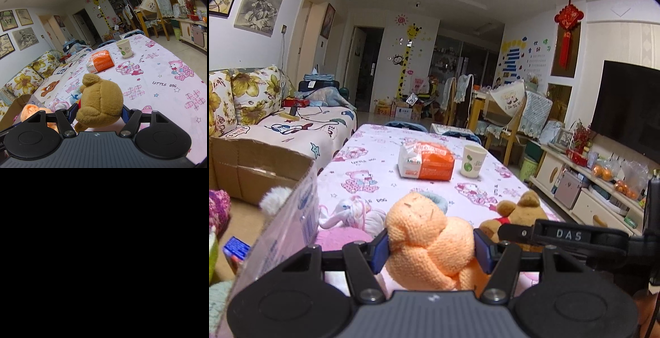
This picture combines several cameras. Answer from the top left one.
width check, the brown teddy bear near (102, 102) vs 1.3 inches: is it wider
yes
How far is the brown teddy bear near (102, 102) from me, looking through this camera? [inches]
4 inches
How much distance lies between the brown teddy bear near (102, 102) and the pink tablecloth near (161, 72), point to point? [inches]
8 inches
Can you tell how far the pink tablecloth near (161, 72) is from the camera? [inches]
9 inches
